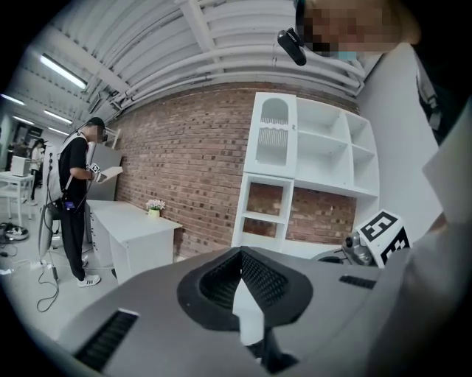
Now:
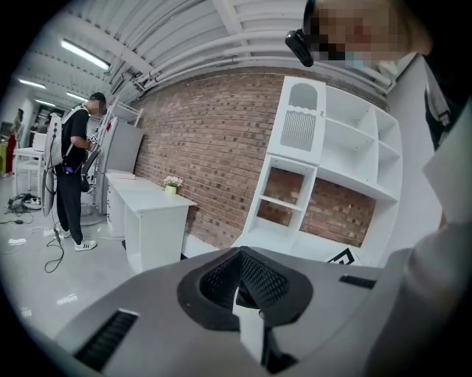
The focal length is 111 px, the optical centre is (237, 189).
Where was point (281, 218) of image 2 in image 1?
[267, 229]
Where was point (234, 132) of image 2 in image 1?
[211, 151]
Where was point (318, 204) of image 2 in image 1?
[300, 211]
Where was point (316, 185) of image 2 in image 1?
[296, 193]
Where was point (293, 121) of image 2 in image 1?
[267, 138]
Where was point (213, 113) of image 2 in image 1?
[190, 132]
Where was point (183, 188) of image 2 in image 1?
[166, 211]
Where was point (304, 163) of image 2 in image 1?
[281, 178]
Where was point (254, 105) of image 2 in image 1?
[229, 122]
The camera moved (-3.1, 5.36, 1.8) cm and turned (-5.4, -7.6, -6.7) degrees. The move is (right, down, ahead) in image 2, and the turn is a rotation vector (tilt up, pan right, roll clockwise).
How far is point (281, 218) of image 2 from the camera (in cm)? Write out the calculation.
Same point in image 1: (267, 229)
Lens distortion: small
Without the rotation = (267, 229) rotated by (5.4, 7.6, 6.7) degrees = (278, 223)
Disparity in y = 223 − 218 = 5 px, too small to triangulate
Estimated depth ≈ 85.4 cm
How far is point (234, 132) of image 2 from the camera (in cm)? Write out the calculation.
Same point in image 1: (211, 151)
Lens distortion: small
Without the rotation = (211, 151) rotated by (5.4, 7.6, 6.7) degrees = (231, 138)
Disparity in y = 138 − 132 = 6 px, too small to triangulate
Estimated depth ≈ 99.5 cm
